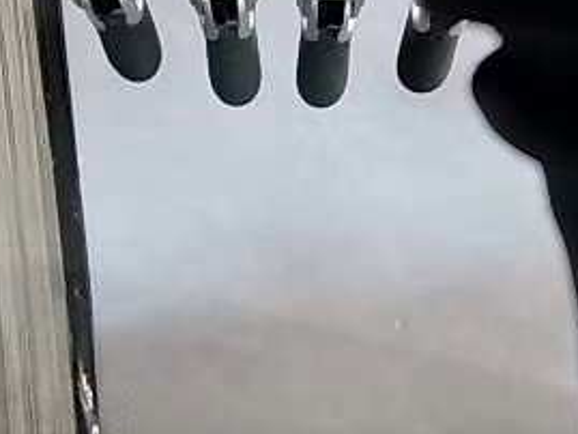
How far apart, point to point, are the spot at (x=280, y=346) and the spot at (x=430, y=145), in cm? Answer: Around 30.7 cm.
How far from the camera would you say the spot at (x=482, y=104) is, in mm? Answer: Depth: 72 mm.
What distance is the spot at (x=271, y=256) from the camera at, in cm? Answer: Estimated at 85.2 cm.
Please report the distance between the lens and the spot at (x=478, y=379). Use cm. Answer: Roughly 73.9 cm.
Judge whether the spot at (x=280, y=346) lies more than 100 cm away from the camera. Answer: No
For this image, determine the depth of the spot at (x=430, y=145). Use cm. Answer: It's about 78.3 cm away.
